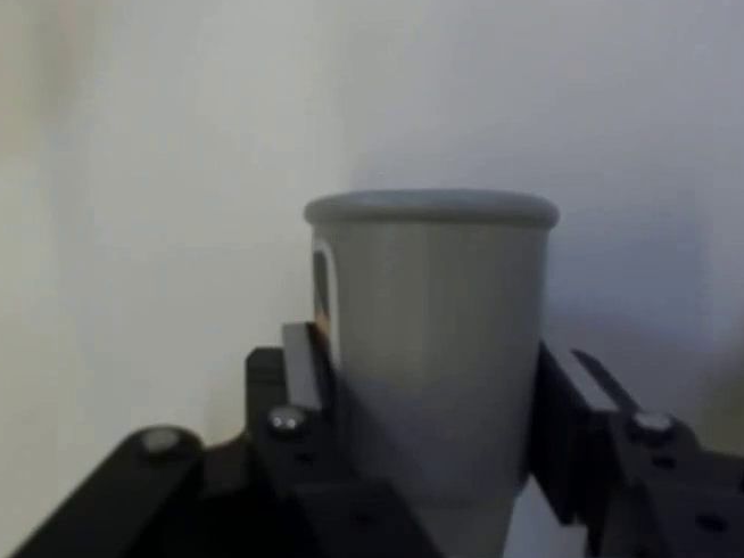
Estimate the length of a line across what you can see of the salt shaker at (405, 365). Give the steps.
Actual size ≈ 3.8 cm
Opposite edges: (330, 356), (533, 382)
Size in pixels = sqrt((533 - 330)^2 + (382 - 356)^2) = 205 px
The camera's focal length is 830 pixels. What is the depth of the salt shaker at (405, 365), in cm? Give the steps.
Distance from the camera = focal length * actual size / size in pixels = 830 * 3.8 / 205 = 15.4 cm
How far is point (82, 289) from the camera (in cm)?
22.2
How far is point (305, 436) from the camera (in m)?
0.124
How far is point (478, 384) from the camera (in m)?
0.150
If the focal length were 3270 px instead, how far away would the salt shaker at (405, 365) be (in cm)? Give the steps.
Distance from the camera = focal length * actual size / size in pixels = 3270 * 3.8 / 205 = 60.6 cm
